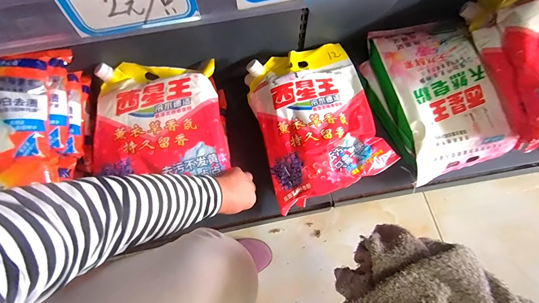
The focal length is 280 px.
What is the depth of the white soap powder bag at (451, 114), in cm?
60.2
